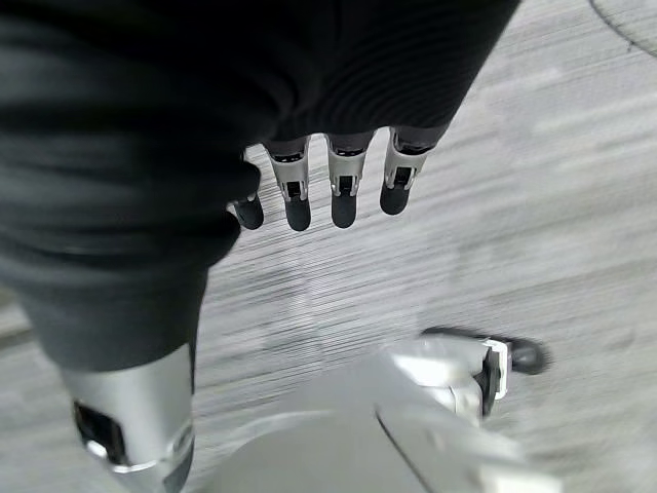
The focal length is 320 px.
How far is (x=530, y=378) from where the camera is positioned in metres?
0.534

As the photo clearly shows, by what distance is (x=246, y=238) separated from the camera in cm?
68.7

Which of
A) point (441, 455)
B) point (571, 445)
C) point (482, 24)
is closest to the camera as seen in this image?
point (482, 24)

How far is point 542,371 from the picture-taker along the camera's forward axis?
0.531 meters

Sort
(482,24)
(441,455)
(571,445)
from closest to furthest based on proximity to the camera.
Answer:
(482,24) < (441,455) < (571,445)

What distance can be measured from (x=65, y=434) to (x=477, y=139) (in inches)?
41.94

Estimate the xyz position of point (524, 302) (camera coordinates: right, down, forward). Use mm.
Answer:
(356, 66, 551)

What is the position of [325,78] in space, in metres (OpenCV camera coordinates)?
(0.003, -0.036, 0.064)

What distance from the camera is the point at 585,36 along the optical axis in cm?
58.5

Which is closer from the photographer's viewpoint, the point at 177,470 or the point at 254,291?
the point at 177,470

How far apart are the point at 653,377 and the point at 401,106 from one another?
2.257 feet

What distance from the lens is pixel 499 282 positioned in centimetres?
56.3

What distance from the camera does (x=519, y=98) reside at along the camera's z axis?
59.6 cm

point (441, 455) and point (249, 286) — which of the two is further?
point (249, 286)

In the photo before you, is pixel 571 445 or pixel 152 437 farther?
pixel 571 445

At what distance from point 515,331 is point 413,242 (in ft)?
0.733

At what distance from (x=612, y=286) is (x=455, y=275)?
0.780 feet

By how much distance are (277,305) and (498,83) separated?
59.4 centimetres

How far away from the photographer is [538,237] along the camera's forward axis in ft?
1.835

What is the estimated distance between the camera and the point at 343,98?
7.4cm

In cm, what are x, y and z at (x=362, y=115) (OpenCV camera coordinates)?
(1.3, -3.8, 8.4)

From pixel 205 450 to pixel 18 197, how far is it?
0.727 m

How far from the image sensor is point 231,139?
55 millimetres
